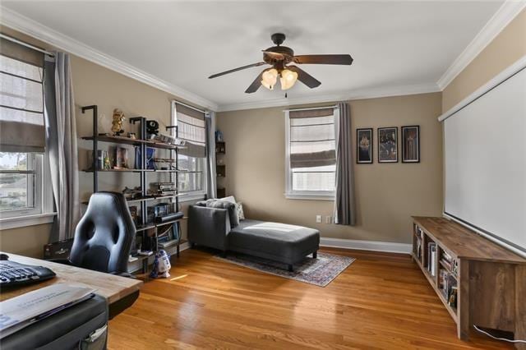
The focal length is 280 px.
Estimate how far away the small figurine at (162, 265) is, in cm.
333.8
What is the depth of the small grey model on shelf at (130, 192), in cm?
333.0
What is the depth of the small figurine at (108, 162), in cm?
302.9
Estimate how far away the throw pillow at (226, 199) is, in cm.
487.5
